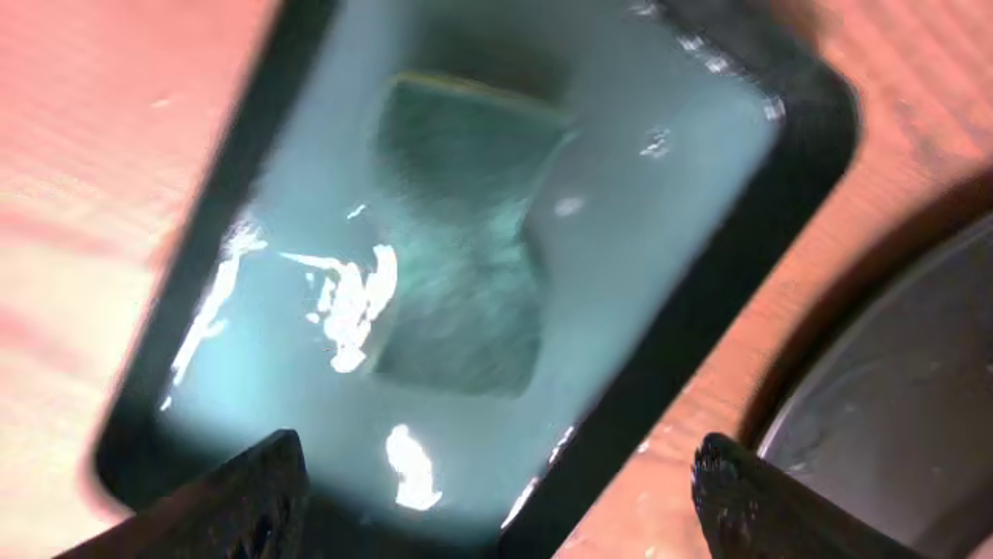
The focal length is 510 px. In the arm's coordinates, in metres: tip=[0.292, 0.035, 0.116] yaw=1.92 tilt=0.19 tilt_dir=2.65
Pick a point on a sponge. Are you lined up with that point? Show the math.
Sponge: pixel (464, 233)
Spot straight below the gripper: (460, 286)
Offset right in the picture: about 0.002 m
Offset up in the picture: about 0.021 m
Picture right, in the arm's axes = (cos(yaw), sin(yaw)) = (cos(1.92), sin(1.92)) = (-0.342, 0.940)
Picture up, in the arm's axes = (-sin(yaw), cos(yaw)) = (-0.940, -0.342)
Move = offset right * picture right + offset up * picture up = 0.002 * (-0.342, 0.940) + 0.021 * (-0.940, -0.342) = (-0.020, -0.005) m
New position = tip + move = (0.292, 0.035) + (-0.020, -0.005) = (0.272, 0.030) m
Length of the move = sqrt((-0.020)^2 + (-0.005)^2) = 0.021 m
Lined up (within 0.02 m)? 0.021 >= 0.02, so no
